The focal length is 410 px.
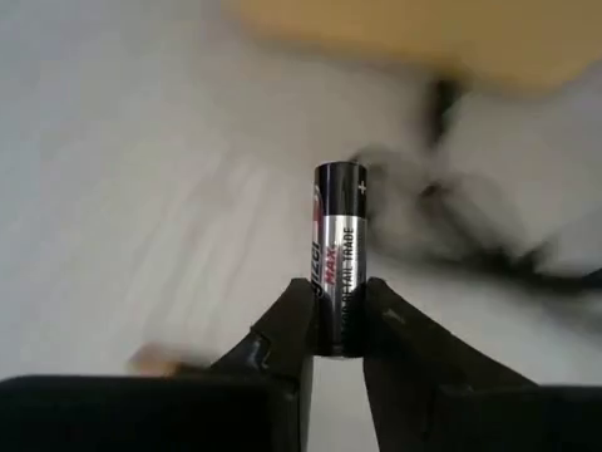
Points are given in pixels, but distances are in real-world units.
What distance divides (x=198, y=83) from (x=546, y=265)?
8.49 inches

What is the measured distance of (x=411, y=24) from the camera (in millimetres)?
231

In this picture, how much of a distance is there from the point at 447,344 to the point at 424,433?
15 millimetres

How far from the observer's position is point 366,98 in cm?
24.7

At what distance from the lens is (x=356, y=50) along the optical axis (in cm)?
25.8

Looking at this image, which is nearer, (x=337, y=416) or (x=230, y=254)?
(x=337, y=416)

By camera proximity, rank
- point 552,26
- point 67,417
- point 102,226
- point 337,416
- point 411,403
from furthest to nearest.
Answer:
point 552,26, point 102,226, point 337,416, point 411,403, point 67,417

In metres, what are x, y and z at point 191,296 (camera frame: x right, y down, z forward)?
(-0.051, 0.033, 0.186)

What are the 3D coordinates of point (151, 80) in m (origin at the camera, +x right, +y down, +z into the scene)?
(-0.087, -0.084, 0.233)

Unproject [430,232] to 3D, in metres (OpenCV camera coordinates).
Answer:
(0.067, 0.004, 0.214)

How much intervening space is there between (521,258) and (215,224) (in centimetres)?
15.8

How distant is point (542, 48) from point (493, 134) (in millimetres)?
52

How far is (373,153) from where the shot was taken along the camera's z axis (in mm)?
231

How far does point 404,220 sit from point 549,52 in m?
0.130

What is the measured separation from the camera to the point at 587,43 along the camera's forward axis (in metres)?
0.226

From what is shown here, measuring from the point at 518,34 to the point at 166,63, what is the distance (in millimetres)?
200

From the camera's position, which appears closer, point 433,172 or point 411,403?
point 411,403

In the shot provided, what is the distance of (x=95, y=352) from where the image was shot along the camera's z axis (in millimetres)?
171

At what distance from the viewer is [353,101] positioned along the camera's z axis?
0.803 ft

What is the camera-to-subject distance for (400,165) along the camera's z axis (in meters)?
0.230

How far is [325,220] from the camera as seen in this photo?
98 millimetres

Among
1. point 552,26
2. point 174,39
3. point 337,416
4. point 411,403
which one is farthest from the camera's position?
point 174,39

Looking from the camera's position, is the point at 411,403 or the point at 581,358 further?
the point at 581,358
